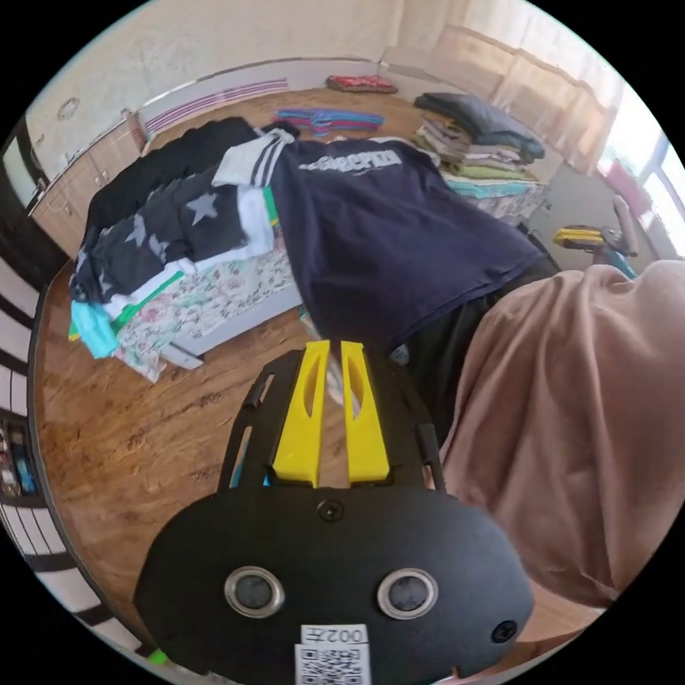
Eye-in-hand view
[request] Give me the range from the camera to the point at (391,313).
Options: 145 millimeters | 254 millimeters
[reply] 254 millimeters
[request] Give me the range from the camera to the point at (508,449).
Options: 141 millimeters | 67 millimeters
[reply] 141 millimeters
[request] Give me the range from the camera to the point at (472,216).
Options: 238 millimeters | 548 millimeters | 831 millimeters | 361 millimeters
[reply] 361 millimeters
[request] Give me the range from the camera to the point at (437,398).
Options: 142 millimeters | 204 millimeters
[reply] 204 millimeters
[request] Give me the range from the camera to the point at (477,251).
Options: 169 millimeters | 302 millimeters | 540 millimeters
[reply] 302 millimeters
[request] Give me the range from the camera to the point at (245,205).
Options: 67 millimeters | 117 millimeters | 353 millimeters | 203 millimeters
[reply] 353 millimeters
